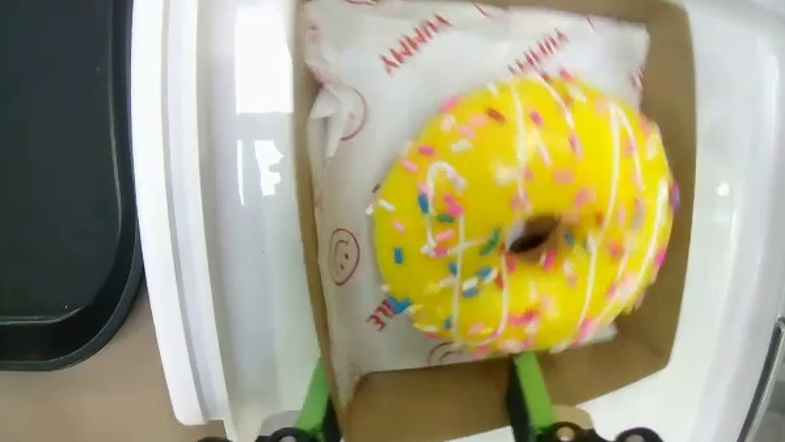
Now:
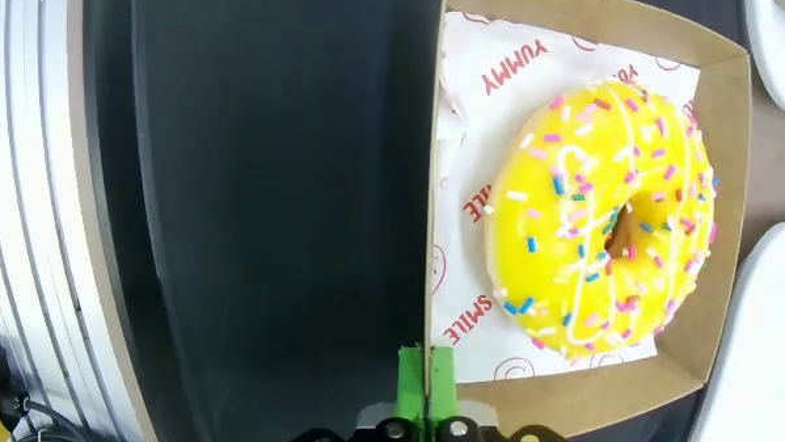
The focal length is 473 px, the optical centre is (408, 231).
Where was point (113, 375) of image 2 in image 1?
out of view
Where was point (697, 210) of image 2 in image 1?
moved
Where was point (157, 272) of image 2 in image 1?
out of view
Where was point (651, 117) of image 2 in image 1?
moved
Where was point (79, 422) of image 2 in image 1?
out of view
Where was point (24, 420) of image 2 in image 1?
out of view
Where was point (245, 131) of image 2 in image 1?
out of view
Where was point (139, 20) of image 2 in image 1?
out of view
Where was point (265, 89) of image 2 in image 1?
out of view
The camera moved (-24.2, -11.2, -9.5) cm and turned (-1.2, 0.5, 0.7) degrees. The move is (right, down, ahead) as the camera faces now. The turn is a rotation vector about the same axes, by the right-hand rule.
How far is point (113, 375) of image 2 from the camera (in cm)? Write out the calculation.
Same point in image 1: out of view, so can't triangulate
Depth ~ 29.6 cm
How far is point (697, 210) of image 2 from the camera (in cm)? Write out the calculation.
Same point in image 1: it moved, so can't triangulate
Depth ~ 13.0 cm
